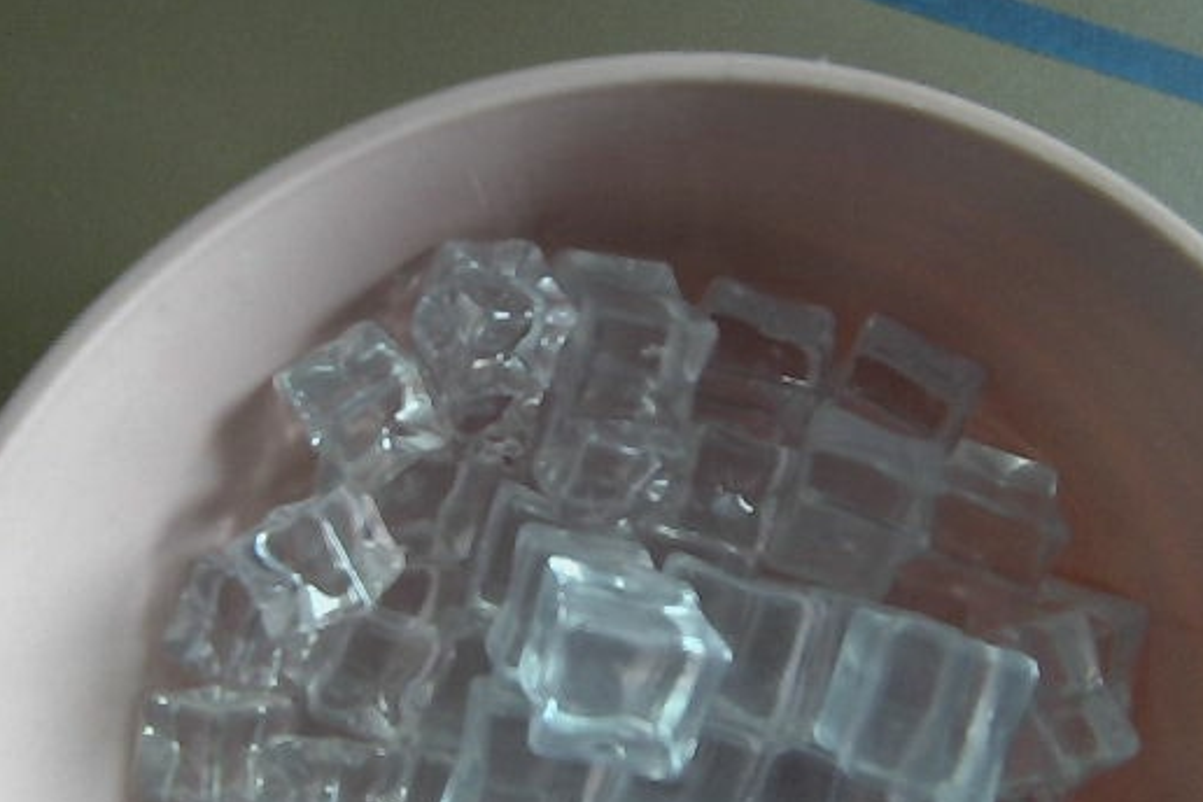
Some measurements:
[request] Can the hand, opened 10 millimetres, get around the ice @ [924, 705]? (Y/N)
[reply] N
